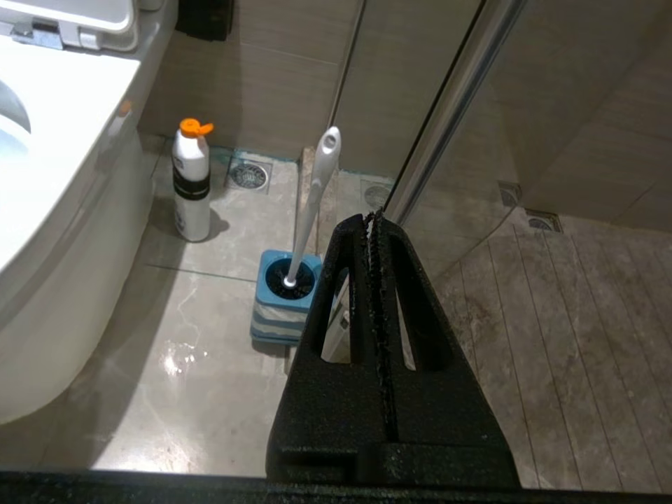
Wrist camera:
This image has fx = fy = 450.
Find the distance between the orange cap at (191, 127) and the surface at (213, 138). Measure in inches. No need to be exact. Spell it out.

Fourteen inches

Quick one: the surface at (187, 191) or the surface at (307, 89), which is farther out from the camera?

The surface at (307, 89)

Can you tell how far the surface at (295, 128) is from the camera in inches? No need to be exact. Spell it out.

Forty-one inches

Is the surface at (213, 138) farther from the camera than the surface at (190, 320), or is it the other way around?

The surface at (213, 138)

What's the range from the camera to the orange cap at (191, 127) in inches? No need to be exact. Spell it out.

Twenty-eight inches

